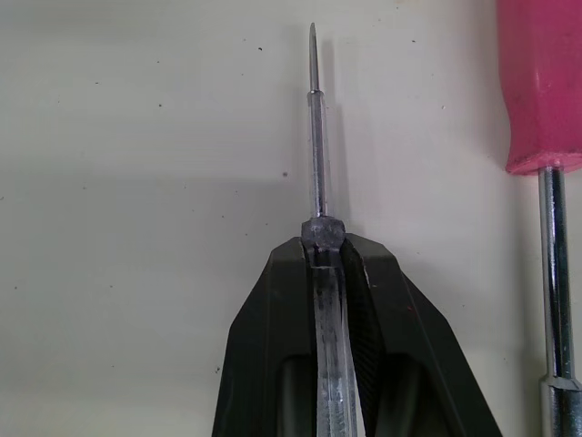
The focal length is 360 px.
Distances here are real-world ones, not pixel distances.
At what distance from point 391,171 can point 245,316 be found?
65 mm

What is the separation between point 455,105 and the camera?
0.110 metres

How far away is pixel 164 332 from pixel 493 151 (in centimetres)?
11.2

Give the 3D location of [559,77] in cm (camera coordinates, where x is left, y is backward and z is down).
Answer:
(-7.3, -9.5, -3.9)

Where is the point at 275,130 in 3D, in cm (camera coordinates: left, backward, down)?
(0.5, -11.0, -2.7)

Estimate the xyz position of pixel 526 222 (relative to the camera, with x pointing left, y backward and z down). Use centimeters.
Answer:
(-7.0, -10.4, 0.1)

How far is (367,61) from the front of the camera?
0.113 metres

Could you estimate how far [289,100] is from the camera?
0.111 metres

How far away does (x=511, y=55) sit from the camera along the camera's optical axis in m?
0.106

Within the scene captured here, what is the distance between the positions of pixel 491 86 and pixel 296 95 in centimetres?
6.2

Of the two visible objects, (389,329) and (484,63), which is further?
(484,63)

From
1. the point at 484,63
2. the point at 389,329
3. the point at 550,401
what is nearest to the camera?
the point at 389,329

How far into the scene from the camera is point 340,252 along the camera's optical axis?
0.312 feet

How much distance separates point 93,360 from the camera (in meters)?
0.102

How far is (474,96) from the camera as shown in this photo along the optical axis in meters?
0.111

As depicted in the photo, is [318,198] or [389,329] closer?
[389,329]

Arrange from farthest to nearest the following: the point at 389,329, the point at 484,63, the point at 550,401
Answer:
the point at 484,63 > the point at 550,401 > the point at 389,329

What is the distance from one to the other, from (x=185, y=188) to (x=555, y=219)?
0.104m

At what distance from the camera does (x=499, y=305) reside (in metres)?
0.100

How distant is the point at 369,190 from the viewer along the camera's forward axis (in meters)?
0.107

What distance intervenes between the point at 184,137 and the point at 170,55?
1.13 inches

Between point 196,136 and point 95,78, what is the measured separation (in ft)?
0.132
